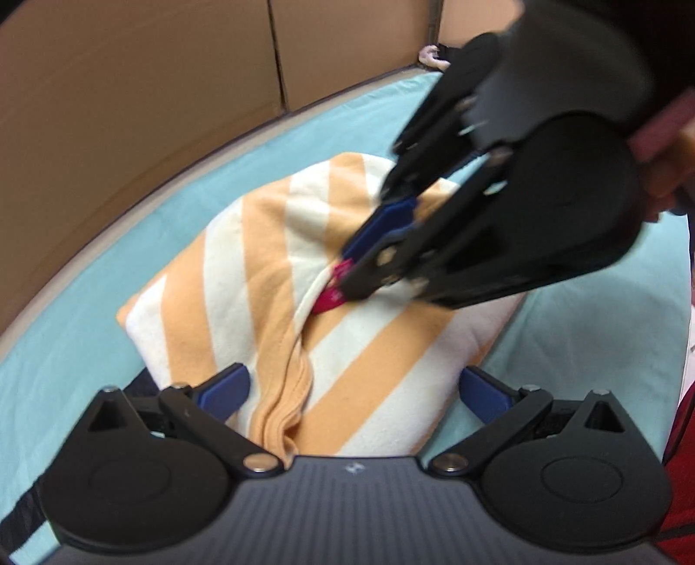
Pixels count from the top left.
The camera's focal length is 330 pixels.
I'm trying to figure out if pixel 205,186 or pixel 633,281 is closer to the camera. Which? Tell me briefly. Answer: It looks like pixel 633,281 is nearer.
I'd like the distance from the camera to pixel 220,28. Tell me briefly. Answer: About 22.8 cm from the camera.
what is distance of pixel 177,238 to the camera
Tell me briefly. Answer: The camera is 24.8 cm from pixel 177,238.
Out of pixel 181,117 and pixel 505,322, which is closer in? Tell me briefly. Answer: Pixel 505,322 is closest.
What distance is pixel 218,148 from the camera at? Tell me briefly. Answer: Roughly 33.6 cm from the viewpoint.
